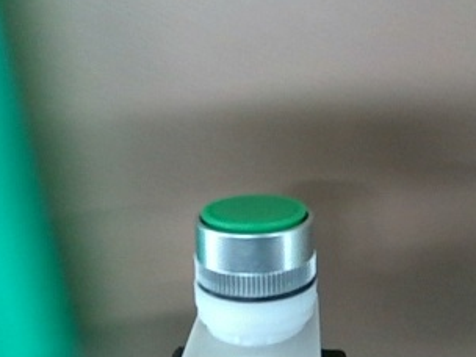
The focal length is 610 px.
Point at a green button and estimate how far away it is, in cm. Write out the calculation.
Pixel: (248, 215)
Opposite edges: (201, 214), (307, 214)
Apparent size = 307 - 201 = 106 px
Real size: about 2.4 cm
Distance = focal length * real size / apparent size = 610 * 2.4 / 106 = 13.8 cm
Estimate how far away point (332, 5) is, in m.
0.175
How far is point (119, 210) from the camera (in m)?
0.189
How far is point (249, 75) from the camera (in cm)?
18.0
